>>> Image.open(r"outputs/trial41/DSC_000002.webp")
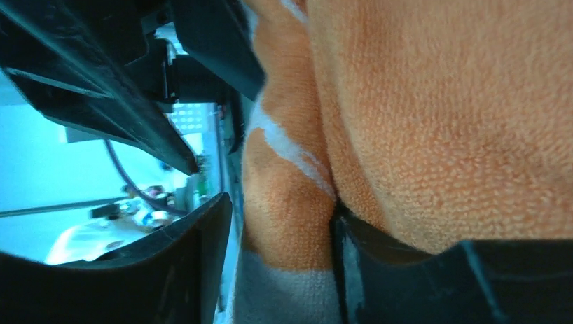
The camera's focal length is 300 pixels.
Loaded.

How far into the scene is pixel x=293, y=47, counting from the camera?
0.114 m
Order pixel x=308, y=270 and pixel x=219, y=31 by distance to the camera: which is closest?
Pixel x=308, y=270
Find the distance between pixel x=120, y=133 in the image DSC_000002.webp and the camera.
0.123 m
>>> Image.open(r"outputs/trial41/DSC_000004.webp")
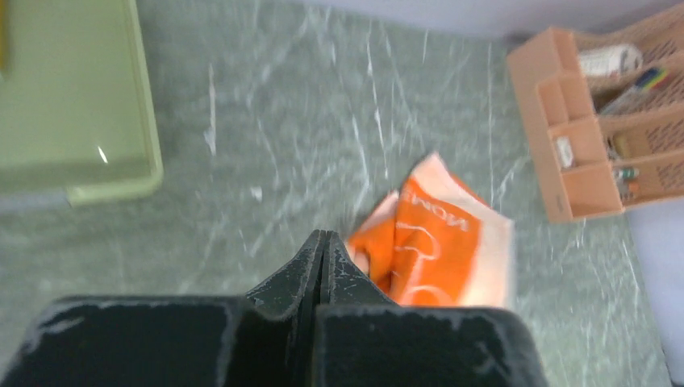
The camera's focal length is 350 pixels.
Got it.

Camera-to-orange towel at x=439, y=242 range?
0.463 m
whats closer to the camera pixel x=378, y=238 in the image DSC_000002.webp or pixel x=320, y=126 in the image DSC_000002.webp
Pixel x=378, y=238 in the image DSC_000002.webp
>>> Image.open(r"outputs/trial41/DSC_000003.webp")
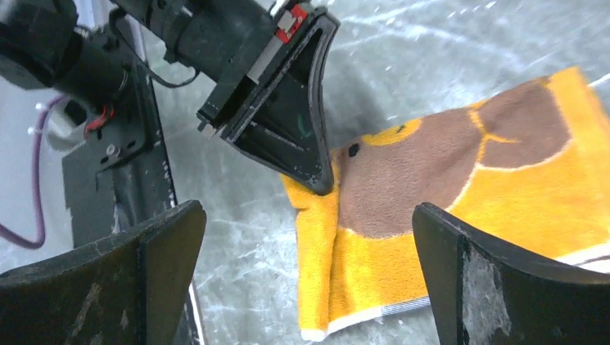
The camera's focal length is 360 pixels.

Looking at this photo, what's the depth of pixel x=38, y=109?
0.440 m
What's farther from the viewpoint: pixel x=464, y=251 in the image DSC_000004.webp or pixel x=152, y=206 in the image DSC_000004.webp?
Pixel x=464, y=251 in the image DSC_000004.webp
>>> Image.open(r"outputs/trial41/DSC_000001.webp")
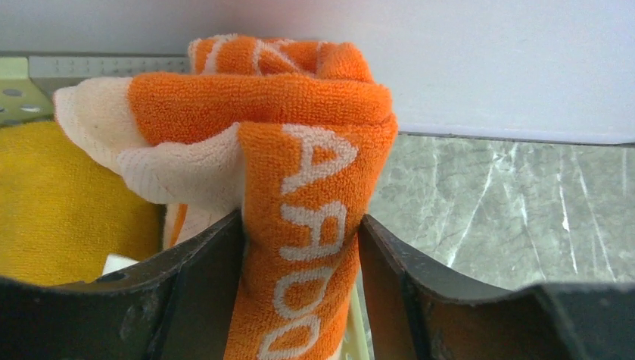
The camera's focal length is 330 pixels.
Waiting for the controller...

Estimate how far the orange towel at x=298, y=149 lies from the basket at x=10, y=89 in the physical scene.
0.148 m
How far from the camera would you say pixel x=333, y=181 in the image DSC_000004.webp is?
0.441 m
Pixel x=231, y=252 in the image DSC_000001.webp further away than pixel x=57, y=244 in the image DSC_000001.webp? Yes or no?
No
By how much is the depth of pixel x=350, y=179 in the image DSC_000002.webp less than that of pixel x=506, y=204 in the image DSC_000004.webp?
0.471 m
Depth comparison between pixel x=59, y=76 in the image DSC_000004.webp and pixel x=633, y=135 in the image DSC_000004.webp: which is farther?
Pixel x=633, y=135 in the image DSC_000004.webp
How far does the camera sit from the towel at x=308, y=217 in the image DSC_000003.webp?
0.257 m
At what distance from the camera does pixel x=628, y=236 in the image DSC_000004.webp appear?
0.717 m
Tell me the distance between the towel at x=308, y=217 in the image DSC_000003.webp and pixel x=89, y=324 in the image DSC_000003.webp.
0.184 m
